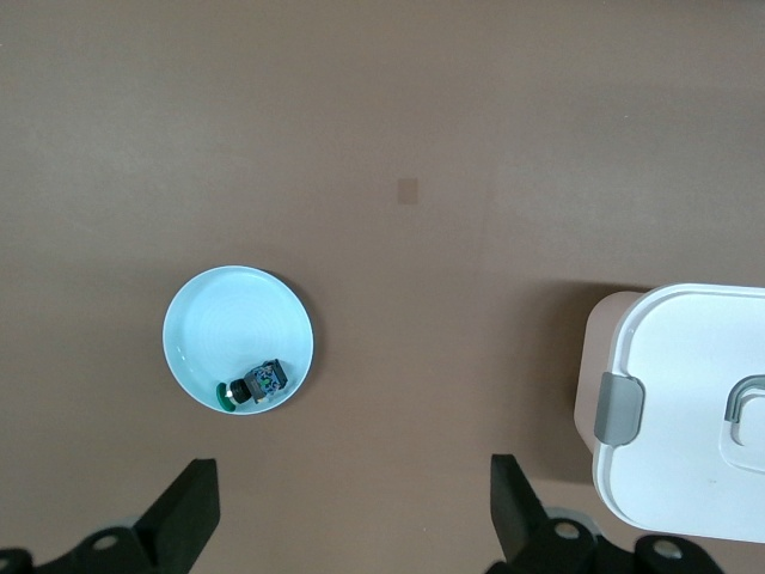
The width across the light blue plate near (227,318) works out to 187 millimeters.
In the comparison between the green cap near (252,384) and the box near (681,407), the closer to the camera is the box.
